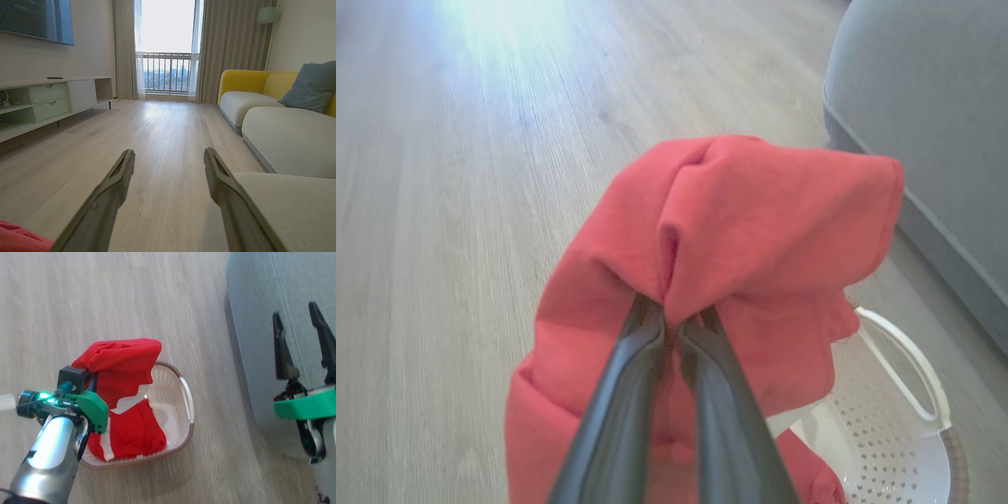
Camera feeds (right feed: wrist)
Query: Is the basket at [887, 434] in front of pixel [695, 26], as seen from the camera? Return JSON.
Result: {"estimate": true}
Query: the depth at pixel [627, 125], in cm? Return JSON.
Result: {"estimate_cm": 70.9}
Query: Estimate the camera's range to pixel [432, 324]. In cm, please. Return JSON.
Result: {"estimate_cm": 51.6}
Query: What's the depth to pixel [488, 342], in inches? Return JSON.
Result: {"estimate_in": 19.4}
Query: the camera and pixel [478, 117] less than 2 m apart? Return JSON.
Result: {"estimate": true}
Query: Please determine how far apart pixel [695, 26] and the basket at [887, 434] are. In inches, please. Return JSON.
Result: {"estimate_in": 38.9}
